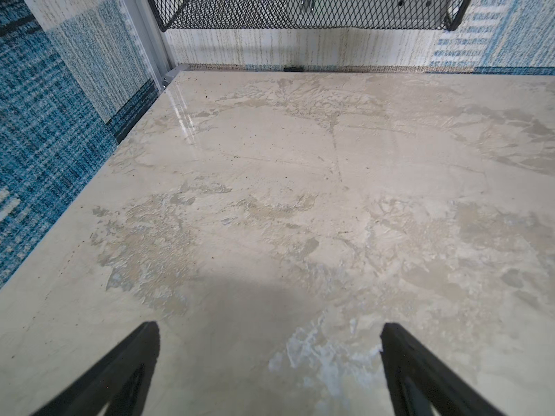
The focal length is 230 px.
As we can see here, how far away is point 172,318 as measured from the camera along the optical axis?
160 mm

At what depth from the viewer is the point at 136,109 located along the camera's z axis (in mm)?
369

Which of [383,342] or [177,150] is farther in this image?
[177,150]

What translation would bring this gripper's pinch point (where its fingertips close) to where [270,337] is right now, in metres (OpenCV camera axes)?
(-0.003, 0.029, 0.054)

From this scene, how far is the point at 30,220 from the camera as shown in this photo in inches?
9.49

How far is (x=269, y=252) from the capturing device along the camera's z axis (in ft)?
0.60

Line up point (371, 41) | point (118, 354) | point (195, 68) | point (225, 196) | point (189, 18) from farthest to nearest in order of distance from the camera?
point (195, 68), point (371, 41), point (189, 18), point (225, 196), point (118, 354)

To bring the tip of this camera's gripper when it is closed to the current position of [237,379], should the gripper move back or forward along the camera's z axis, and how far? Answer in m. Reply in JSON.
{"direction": "forward", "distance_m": 0.042}

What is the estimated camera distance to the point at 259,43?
376 mm

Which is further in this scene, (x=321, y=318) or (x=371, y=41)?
(x=371, y=41)

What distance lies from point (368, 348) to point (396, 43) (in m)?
0.39

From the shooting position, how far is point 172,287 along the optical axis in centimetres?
17.2

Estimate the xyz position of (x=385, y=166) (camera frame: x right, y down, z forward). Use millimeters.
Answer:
(103, -38, 226)

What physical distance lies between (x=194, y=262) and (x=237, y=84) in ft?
0.85

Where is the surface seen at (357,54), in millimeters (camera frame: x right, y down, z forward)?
(126, -226, 363)

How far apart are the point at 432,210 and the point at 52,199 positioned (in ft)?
1.28

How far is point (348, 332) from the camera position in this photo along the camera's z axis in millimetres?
149

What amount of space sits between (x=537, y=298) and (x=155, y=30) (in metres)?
0.54

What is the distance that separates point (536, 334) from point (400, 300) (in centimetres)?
7.5

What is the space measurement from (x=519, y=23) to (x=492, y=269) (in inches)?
13.74

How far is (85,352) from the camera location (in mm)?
151

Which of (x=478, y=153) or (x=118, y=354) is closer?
(x=118, y=354)

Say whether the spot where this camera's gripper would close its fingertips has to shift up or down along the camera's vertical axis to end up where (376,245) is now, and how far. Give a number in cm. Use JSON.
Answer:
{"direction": "up", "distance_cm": 2.1}

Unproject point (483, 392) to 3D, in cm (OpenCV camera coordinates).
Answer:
(11.1, 9.3, 13.0)

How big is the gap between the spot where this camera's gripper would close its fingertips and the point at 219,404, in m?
0.07

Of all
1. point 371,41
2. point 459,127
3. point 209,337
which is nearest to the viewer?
point 209,337

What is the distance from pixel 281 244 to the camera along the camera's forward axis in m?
0.19
